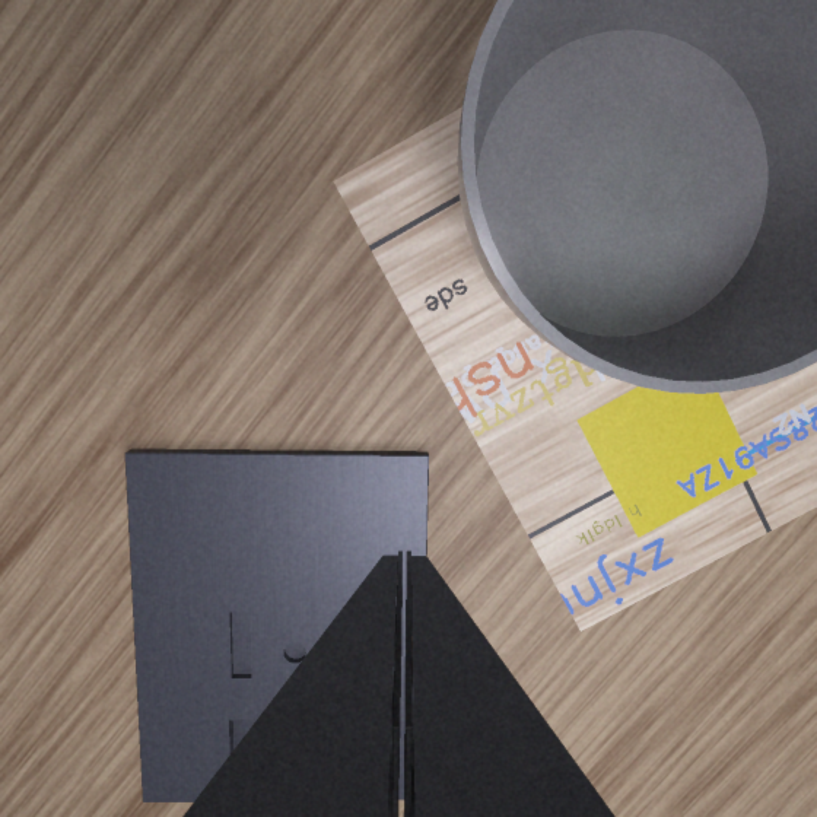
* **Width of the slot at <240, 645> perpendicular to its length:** 0.9 cm
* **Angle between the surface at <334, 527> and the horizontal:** 0°
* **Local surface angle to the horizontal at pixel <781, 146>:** 77°
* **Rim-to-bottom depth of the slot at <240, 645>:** 0.3 cm
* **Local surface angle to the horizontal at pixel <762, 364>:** 86°
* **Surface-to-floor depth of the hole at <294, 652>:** 0.4 cm
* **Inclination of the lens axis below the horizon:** 81°
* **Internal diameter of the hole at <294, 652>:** 1.0 cm
